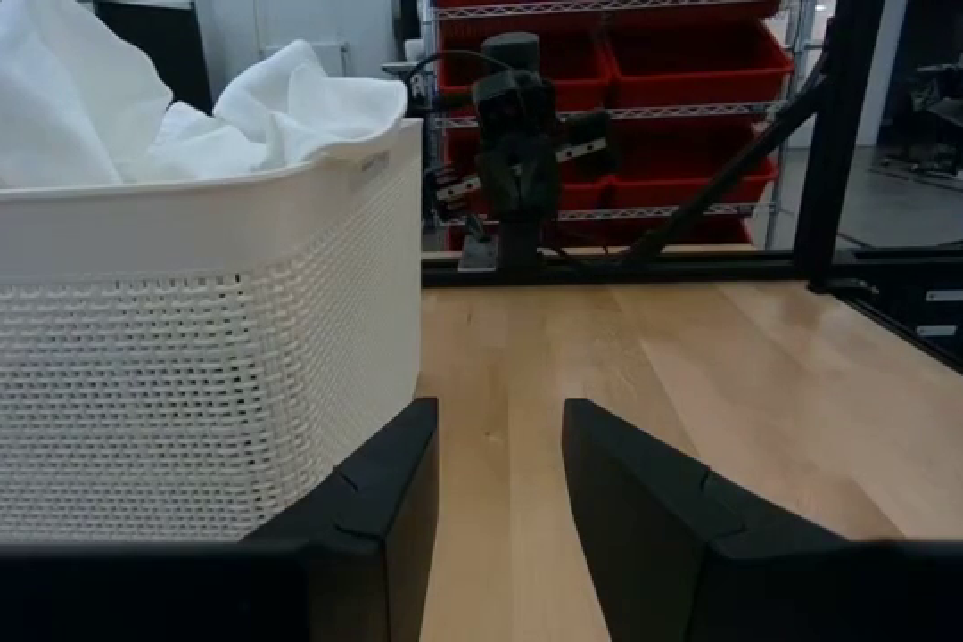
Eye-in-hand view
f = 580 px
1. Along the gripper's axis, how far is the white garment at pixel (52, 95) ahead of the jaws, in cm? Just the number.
11.9
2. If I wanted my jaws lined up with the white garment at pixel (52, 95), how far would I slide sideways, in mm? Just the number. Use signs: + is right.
-152
